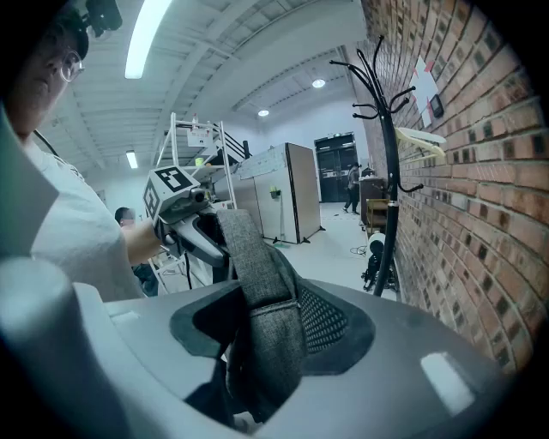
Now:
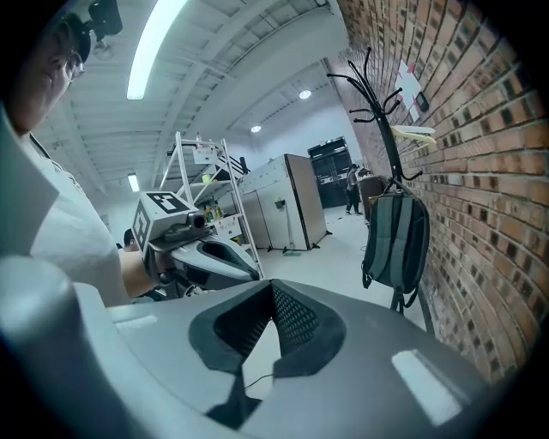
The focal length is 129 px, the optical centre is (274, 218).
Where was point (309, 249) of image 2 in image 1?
[299, 242]
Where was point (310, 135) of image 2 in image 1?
[319, 126]
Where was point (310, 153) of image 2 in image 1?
[317, 145]
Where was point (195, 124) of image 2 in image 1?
[197, 104]
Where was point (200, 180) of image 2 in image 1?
[193, 163]
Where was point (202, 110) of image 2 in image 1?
[205, 90]
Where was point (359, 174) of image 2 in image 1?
[362, 173]
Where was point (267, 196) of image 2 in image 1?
[263, 184]
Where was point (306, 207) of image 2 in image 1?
[301, 200]
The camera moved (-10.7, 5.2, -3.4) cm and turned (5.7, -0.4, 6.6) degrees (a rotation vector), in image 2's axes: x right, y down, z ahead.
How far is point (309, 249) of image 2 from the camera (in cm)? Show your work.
In image 1: (299, 242)
Lens distortion: small
With the camera's turn undone = (299, 242) rotated by (-5.7, 0.4, -6.6) degrees = (304, 252)
Disparity in x = 304 - 309 = -5 px, too small to triangulate
Depth ≈ 236.2 cm
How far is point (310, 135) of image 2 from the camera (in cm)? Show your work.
In image 1: (319, 126)
Lens distortion: too large to triangulate
Depth ≈ 487.2 cm
